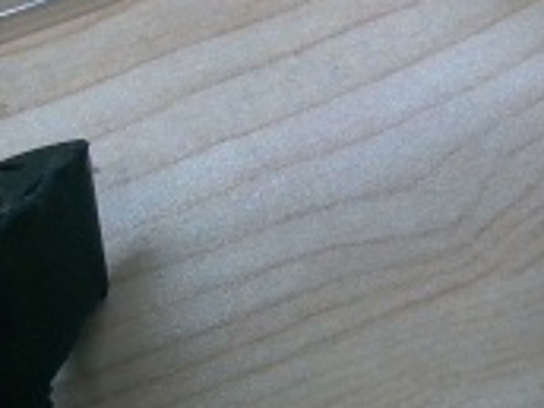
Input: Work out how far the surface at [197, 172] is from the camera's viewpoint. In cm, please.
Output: 11.4 cm.
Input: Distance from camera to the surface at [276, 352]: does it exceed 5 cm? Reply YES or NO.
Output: YES.
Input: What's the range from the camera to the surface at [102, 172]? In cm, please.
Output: 11.5 cm.
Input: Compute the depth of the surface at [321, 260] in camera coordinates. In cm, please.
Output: 10.6 cm.
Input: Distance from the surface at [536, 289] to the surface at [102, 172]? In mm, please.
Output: 71 mm.
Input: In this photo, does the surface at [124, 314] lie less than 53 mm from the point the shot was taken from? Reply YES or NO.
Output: NO.
